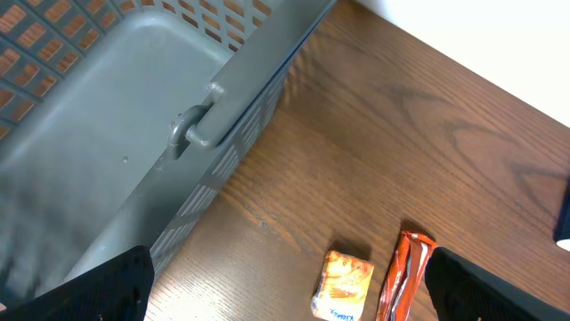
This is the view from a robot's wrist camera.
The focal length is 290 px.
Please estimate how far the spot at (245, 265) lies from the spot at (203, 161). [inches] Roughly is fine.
9 in
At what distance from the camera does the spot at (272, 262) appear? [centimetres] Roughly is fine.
36 cm
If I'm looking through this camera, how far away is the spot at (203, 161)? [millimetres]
165 mm
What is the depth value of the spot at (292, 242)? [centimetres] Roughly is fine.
36 cm
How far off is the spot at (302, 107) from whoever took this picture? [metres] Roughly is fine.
0.40 m
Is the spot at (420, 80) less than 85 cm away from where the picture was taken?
yes
